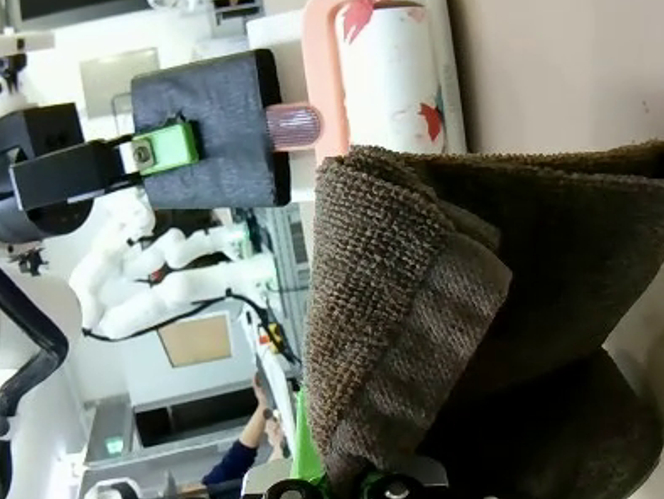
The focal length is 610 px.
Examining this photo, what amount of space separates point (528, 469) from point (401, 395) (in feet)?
0.23

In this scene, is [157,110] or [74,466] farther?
[74,466]

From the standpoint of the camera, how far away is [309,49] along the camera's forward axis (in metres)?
0.30

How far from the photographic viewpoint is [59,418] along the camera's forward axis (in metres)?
4.64

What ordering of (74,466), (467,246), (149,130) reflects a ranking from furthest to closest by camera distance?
(74,466) → (149,130) → (467,246)

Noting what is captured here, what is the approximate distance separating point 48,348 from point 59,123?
0.17 m

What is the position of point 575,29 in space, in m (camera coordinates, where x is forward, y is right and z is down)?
(0.204, 0.090, -0.081)

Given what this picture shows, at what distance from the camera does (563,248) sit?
0.464ft

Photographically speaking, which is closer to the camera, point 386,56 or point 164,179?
point 386,56

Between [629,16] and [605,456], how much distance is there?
0.464 feet

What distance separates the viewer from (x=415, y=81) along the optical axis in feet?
0.91

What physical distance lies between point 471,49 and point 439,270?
20.4 cm

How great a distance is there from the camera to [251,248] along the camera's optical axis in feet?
8.19

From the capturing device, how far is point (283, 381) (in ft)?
7.52

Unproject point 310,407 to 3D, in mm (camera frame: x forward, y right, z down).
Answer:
(122, -4, 32)

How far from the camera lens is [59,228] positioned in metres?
0.38

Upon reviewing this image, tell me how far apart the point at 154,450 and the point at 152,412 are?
0.68 m

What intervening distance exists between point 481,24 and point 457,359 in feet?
0.67

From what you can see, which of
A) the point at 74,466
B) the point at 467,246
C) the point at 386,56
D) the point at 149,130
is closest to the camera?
the point at 467,246

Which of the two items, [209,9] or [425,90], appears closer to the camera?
[425,90]

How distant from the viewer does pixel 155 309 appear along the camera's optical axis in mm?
2118

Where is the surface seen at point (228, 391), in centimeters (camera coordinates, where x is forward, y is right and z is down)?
(549.3, -94.9, 131.0)

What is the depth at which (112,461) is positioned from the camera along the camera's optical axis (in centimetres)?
459.1
